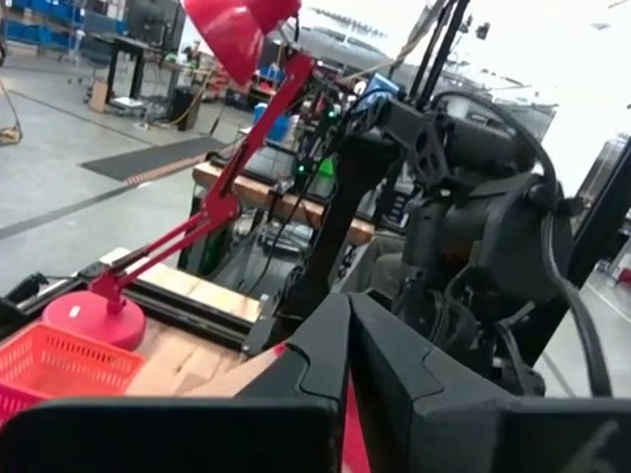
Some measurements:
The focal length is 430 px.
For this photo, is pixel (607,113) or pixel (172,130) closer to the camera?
Pixel (607,113).

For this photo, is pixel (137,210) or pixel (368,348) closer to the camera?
Pixel (368,348).

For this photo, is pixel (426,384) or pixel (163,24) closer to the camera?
Pixel (426,384).

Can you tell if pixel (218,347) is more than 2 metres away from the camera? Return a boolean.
False

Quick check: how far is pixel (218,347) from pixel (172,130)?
5.52 metres.

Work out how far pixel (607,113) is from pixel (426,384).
5.21 metres.

